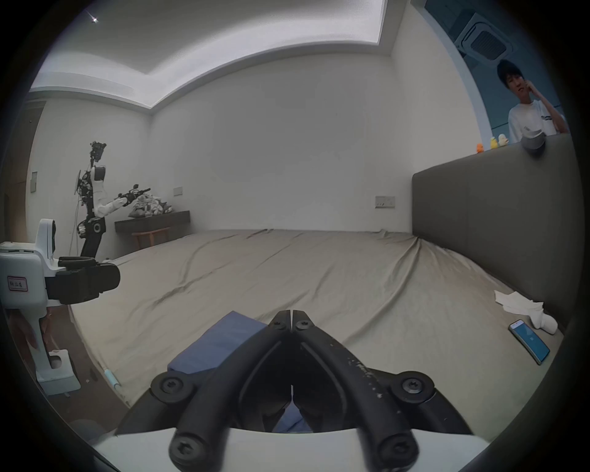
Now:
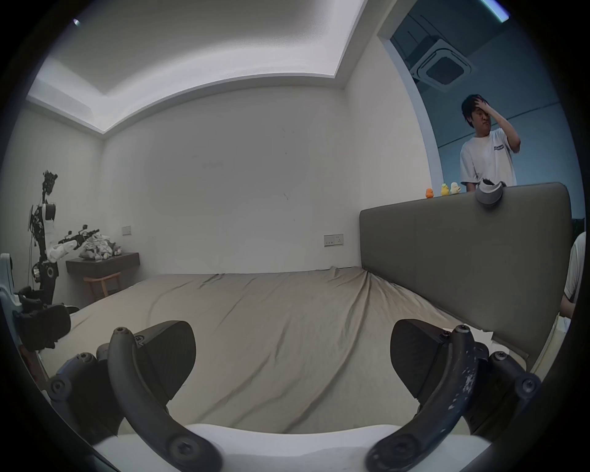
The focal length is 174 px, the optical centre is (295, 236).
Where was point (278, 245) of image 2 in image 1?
[328, 204]
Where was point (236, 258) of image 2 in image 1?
[285, 215]
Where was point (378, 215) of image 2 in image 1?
[430, 175]
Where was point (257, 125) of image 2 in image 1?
[306, 89]
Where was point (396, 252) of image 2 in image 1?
[448, 212]
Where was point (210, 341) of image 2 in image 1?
[249, 275]
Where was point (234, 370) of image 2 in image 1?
[269, 298]
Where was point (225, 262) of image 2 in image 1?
[274, 218]
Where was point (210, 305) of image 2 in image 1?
[256, 250]
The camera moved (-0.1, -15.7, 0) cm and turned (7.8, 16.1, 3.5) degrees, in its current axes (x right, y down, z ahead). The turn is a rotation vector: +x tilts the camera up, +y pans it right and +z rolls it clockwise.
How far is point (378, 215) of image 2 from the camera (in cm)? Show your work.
In image 1: (430, 175)
Lens distortion: too large to triangulate
Depth by eye ≈ 112.2 cm
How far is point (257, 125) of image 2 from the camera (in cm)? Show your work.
In image 1: (306, 89)
Lens distortion: too large to triangulate
Depth by eye ≈ 136.6 cm
